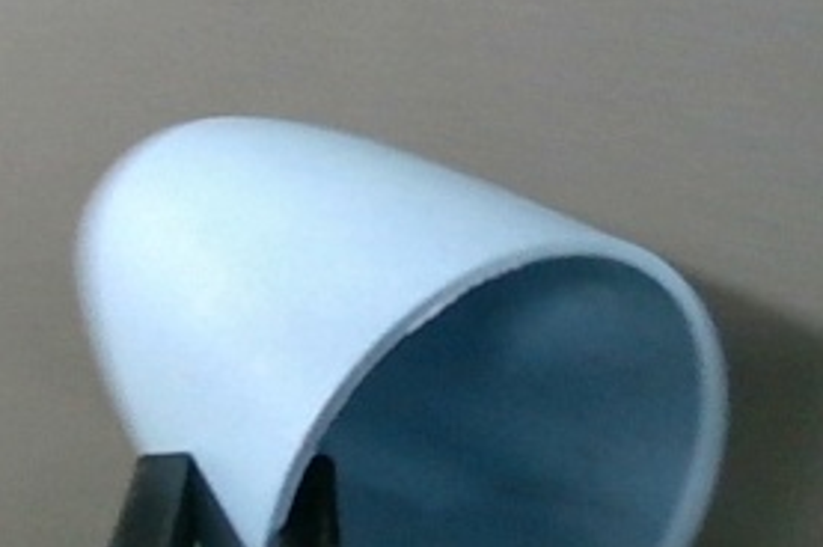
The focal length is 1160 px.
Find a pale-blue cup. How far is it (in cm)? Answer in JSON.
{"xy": [298, 289], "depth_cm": 15.1}
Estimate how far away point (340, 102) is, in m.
0.249
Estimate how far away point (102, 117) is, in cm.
30.0
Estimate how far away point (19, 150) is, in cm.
32.3
